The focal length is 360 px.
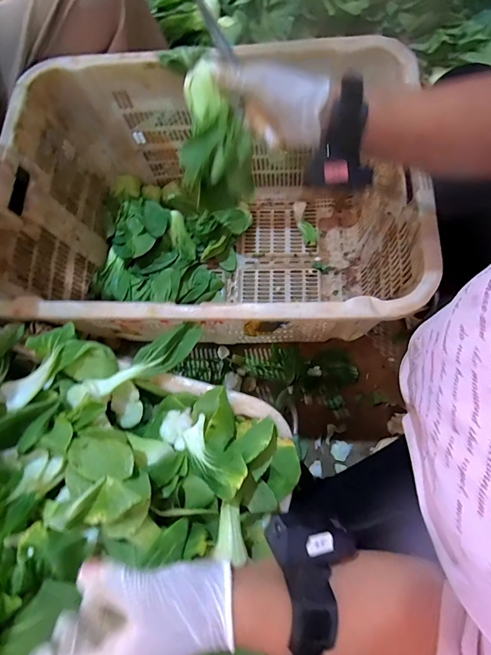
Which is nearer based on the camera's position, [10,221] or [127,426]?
[127,426]

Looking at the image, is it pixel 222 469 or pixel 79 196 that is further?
pixel 79 196

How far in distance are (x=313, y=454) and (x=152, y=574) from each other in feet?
1.789

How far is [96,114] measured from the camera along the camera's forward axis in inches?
27.93

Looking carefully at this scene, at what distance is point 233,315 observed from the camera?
1.567 ft

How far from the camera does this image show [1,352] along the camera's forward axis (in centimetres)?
47.4

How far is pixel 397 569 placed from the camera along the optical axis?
1.001 ft

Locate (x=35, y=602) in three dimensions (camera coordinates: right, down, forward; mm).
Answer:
(-175, 230, 315)

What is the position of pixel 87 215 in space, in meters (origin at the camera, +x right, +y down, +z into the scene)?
(-0.349, -0.249, 0.803)

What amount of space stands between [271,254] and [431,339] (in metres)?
0.601

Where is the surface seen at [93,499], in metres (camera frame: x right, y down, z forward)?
(-0.152, 0.172, 0.371)

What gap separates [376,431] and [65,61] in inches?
35.72

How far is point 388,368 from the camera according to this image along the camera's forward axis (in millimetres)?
778

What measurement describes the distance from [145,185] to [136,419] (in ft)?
2.120

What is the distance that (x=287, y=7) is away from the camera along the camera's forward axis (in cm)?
71.4

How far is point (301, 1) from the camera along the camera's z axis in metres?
0.713

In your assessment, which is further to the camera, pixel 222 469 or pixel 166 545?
pixel 222 469

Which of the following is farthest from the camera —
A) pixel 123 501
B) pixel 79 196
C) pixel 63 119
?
pixel 79 196

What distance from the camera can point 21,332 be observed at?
481 millimetres

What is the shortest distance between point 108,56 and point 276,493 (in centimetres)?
73.5

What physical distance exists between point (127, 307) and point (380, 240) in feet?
1.574

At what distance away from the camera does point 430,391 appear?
0.298 meters

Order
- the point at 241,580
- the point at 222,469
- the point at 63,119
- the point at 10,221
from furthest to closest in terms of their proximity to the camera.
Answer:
the point at 63,119 → the point at 10,221 → the point at 222,469 → the point at 241,580
